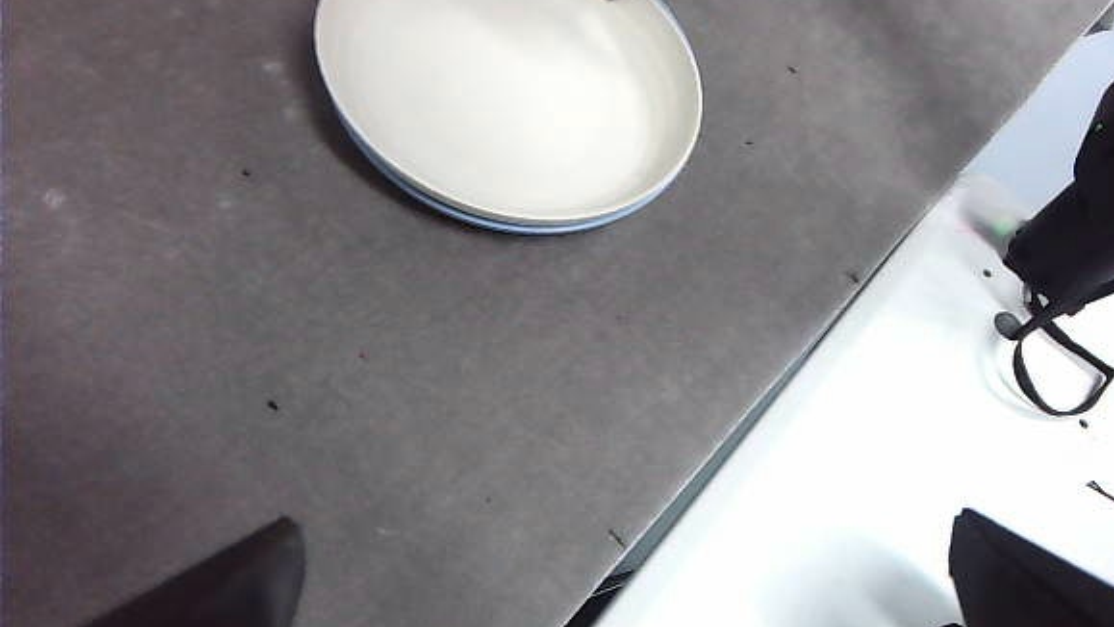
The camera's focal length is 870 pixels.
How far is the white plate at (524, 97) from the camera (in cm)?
47.4
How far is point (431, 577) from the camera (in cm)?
35.8
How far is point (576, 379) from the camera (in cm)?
42.3
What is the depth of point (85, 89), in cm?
41.4
